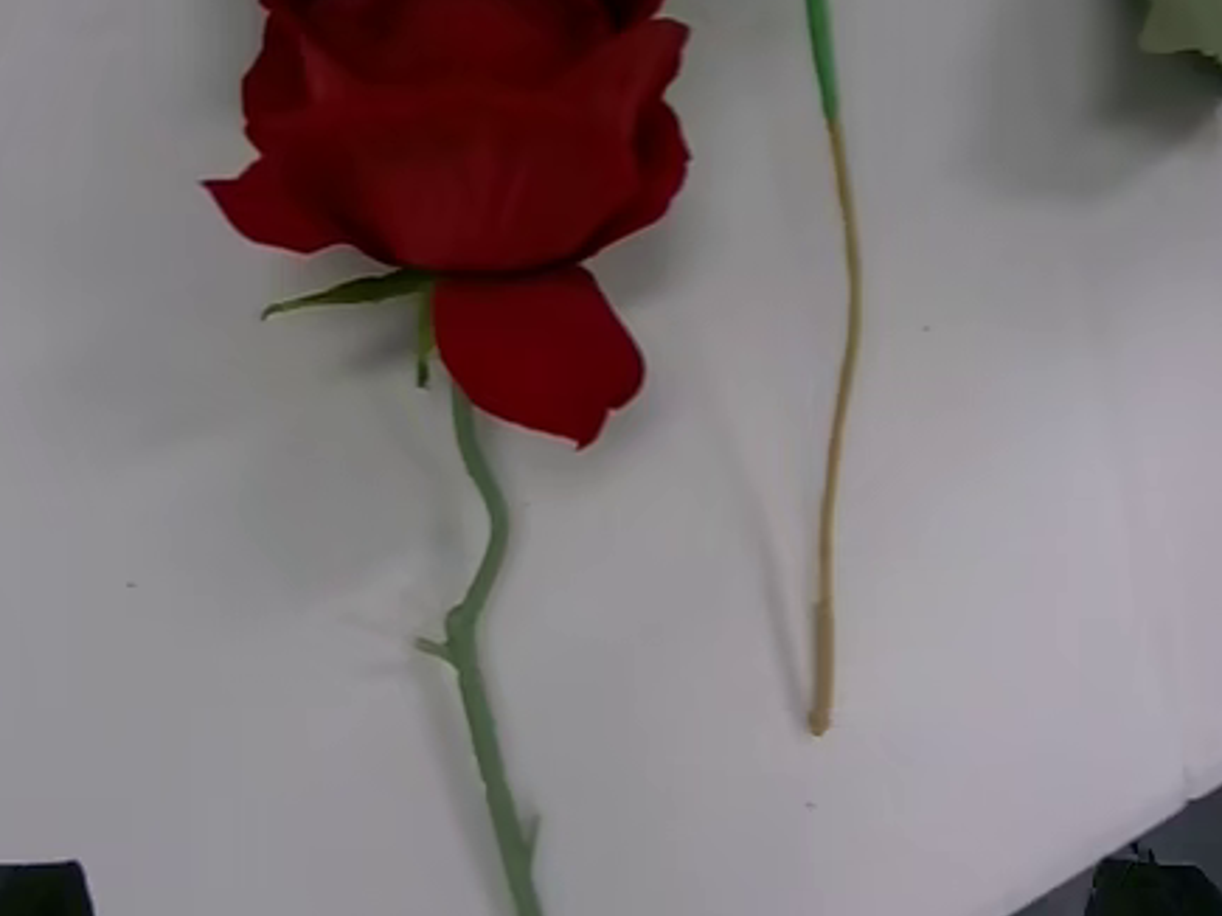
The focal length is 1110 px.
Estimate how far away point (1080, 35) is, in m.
0.284
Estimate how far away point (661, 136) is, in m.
0.204
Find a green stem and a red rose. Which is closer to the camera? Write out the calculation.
Green stem: pixel (515, 844), depth ≈ 25.8 cm
Red rose: pixel (493, 113), depth ≈ 16.7 cm
Comparison: 16.7 < 25.8
Closer to the camera: red rose
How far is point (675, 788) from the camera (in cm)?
27.1
